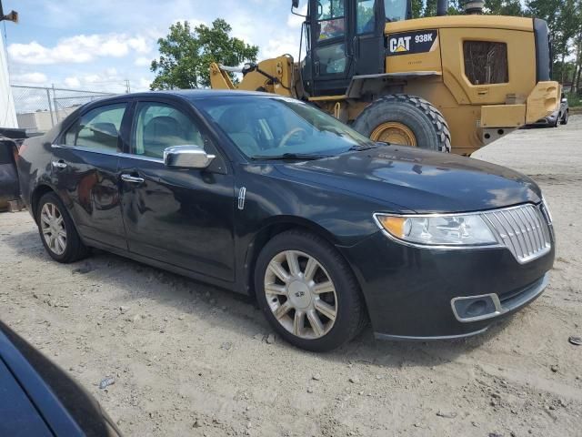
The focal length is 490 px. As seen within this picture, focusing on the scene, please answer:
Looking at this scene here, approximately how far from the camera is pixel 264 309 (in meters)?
3.21

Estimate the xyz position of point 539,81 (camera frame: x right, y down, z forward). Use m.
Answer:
(3.72, -2.05, 7.27)

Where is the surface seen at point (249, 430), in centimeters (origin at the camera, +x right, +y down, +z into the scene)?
(-20, 103, 238)

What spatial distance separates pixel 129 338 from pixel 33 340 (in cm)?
67

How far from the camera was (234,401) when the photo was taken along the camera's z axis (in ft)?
8.54

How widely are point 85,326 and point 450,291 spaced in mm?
2554

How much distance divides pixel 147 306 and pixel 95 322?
0.40m

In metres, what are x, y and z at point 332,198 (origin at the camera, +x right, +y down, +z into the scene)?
(0.24, -0.11, 2.84)

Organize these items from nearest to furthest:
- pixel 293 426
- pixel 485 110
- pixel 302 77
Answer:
pixel 293 426, pixel 485 110, pixel 302 77

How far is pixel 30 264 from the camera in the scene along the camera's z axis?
16.3ft

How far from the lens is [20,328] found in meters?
3.54

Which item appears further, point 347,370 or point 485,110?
point 485,110

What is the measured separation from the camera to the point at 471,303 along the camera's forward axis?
8.67 feet

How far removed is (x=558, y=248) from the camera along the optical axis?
15.3 feet

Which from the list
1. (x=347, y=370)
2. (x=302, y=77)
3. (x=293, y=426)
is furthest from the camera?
(x=302, y=77)

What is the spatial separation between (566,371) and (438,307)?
83 centimetres

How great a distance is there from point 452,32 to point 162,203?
5.85 meters

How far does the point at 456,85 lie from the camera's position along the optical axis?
762cm

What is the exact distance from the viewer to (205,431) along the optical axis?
2.38 metres

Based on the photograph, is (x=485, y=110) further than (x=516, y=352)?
Yes

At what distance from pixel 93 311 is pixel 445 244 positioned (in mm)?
2696

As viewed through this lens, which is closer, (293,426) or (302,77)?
(293,426)

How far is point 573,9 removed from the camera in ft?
123
